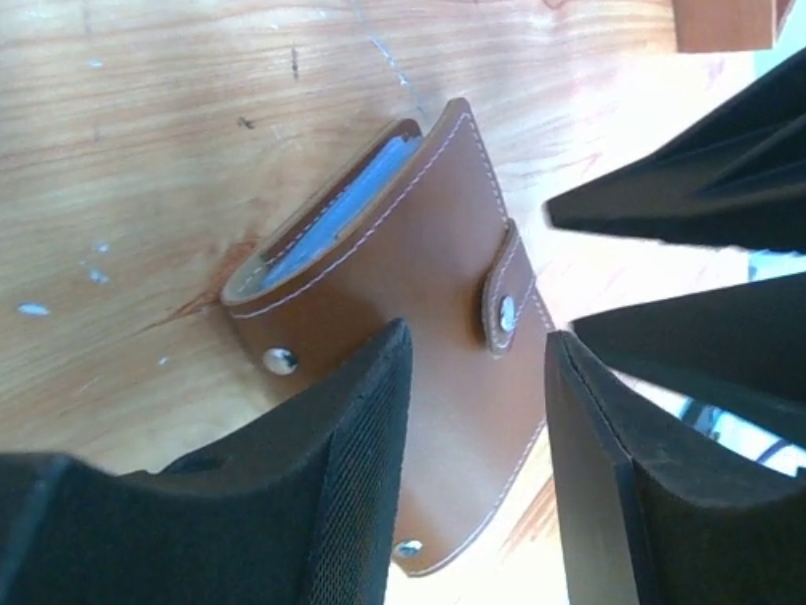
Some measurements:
- What side-to-side motion aligns the claw with the card holder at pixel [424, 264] (cm)? Roughly is fine.
- 1cm to the left
